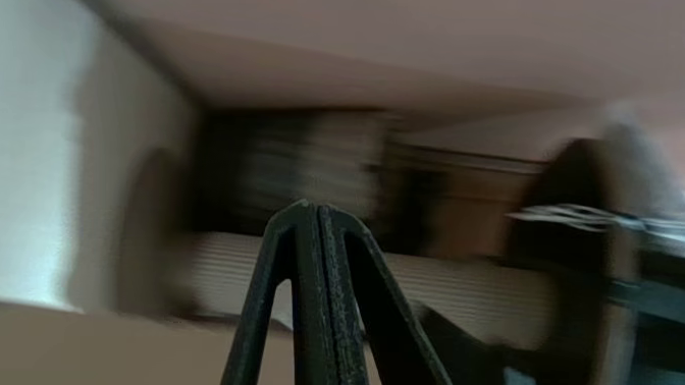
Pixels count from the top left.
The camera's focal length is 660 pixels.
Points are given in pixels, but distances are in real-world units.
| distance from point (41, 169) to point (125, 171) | 22.0cm |
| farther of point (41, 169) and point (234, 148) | Point (234, 148) |
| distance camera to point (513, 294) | 105.5cm |
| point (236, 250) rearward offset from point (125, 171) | 15.8cm |
